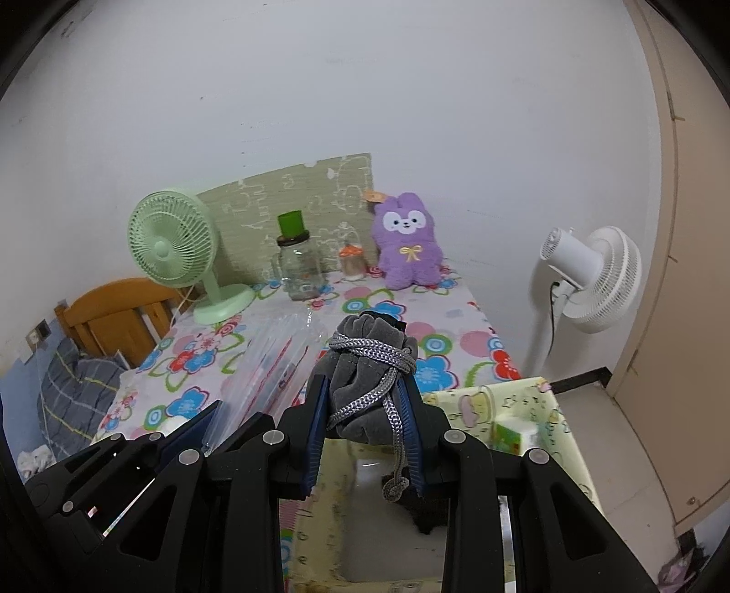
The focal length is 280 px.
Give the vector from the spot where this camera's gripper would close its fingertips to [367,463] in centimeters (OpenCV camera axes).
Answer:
(0.4, 11.4, 12.4)

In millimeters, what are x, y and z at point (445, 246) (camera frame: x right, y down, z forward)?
(214, -172, 696)

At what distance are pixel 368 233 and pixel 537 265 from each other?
51.3 cm

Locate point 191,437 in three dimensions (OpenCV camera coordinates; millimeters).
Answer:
(-82, 60, 107)

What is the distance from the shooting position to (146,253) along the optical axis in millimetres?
441

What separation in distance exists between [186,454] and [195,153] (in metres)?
0.76

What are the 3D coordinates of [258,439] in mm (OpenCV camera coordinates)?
(-32, 39, 76)

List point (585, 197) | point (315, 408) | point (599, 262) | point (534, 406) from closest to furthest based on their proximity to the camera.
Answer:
point (315, 408)
point (534, 406)
point (599, 262)
point (585, 197)

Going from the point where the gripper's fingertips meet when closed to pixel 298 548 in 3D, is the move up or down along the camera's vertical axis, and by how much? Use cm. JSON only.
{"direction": "down", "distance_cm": 10.8}

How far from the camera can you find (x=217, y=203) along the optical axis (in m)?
0.63

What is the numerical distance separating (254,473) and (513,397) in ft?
0.72

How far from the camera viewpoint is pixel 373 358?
114mm

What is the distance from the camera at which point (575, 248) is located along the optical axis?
50.6 cm

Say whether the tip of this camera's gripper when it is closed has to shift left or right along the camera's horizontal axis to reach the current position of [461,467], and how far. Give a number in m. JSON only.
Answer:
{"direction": "right", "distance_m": 0.026}

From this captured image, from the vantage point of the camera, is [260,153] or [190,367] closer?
[190,367]

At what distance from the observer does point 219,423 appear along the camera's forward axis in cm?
12.2

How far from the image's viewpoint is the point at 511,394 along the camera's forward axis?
208 millimetres

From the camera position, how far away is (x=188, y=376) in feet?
1.43

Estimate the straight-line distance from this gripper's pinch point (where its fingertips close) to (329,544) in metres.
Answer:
0.14

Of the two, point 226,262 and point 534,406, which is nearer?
point 534,406

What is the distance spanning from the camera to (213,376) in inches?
16.87

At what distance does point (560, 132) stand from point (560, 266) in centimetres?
38.8

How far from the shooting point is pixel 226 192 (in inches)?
24.13

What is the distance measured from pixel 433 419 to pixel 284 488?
0.175 ft

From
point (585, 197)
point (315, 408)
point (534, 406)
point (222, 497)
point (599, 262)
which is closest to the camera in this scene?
point (222, 497)

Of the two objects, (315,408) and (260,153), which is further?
(260,153)

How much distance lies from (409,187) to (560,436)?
60.8 centimetres
